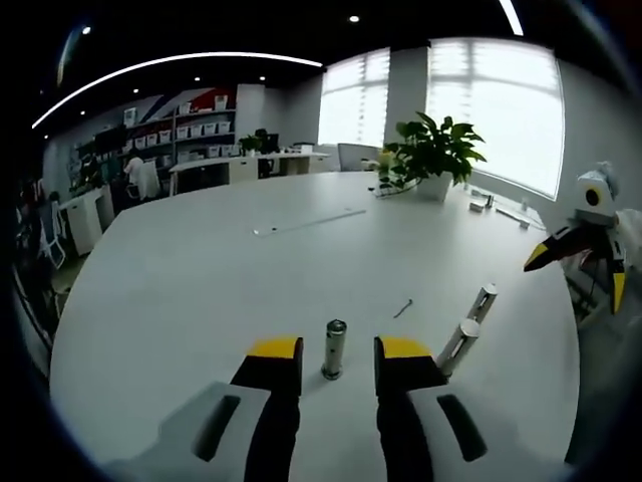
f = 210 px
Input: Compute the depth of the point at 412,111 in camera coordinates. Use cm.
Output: 225.9 cm.
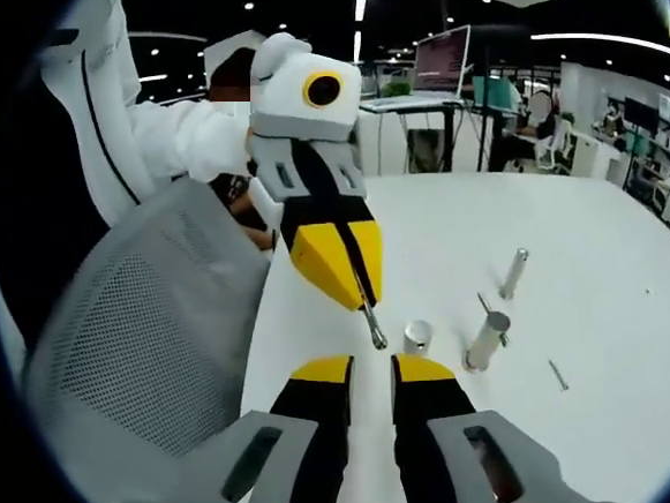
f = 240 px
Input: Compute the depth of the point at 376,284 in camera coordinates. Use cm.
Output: 12.3 cm.
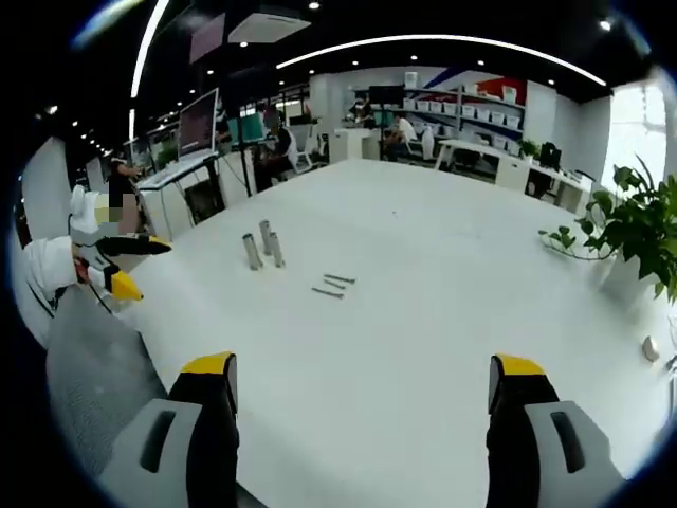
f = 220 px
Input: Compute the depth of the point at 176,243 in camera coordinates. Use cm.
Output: 46.4 cm.
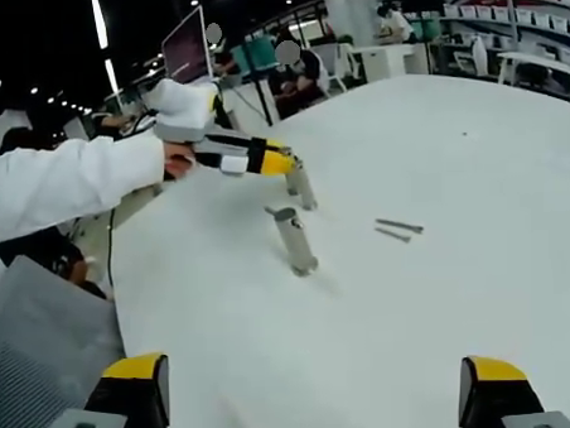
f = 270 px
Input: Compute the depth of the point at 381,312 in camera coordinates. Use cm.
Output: 18.5 cm.
